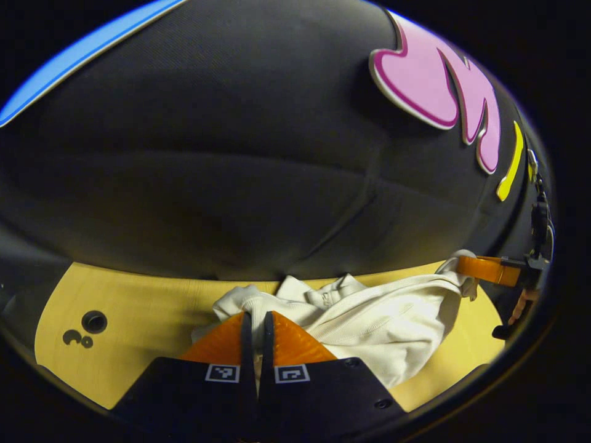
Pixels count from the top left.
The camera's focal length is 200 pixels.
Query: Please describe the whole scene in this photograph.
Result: A gripper with orange fingertips and black jaws holds a piece of cream fabric above a light yellowish surface, while another orange-tipped gripper holds the fabric at the right. Behind the fabric is a large black surface with pink, yellow and blue shapes on it. The view is curved, and its edges are dark.
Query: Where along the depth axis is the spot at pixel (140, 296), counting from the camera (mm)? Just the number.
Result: 226
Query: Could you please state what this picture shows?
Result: The picture shows two orange-tipped grippers holding a cream-coloured cloth item over a light yellowish surface, in front of a black backdrop with colourful shapes.
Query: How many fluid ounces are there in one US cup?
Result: 8 fluid ounces
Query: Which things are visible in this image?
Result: Cream fabric, orange-tipped grippers, a yellowish surface, a black backdrop, colourful shapes
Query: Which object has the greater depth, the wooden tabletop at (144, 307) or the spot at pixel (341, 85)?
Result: wooden tabletop at (144, 307)
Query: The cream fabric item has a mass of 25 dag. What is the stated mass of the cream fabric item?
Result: 25 dag
